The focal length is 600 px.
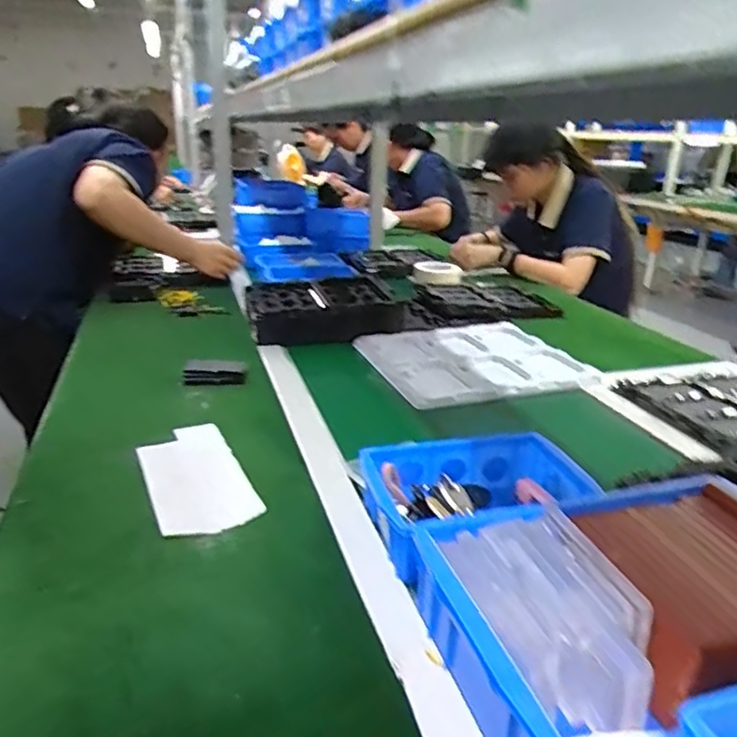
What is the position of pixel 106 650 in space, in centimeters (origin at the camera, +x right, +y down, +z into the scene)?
(-19.3, 20.7, 44.4)

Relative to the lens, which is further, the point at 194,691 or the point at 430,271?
the point at 430,271

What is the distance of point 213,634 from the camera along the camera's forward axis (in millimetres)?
466

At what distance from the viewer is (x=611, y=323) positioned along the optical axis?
48.33 inches

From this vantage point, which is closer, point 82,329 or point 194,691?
point 194,691

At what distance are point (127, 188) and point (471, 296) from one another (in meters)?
0.77

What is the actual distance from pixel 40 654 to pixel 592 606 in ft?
1.28

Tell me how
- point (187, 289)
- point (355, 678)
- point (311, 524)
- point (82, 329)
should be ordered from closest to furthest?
point (355, 678)
point (311, 524)
point (82, 329)
point (187, 289)

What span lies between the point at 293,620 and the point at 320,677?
0.200 feet

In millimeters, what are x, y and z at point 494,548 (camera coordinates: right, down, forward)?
(90, 129, 433)

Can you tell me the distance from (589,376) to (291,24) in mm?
843

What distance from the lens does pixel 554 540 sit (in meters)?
0.44

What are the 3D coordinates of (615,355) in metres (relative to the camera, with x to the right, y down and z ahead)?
(0.468, -0.025, 1.143)

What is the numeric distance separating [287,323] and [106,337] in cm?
47.5

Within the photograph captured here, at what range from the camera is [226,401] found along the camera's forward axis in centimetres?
84.5

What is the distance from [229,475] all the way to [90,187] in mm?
803

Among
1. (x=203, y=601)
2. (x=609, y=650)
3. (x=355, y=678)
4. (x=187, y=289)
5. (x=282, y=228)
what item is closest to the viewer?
(x=609, y=650)

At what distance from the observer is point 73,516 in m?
0.56

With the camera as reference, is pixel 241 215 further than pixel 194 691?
Yes

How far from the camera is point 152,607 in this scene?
482 millimetres

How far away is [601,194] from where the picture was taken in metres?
1.63

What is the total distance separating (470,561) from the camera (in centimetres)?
42.5

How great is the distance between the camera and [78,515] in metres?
0.56
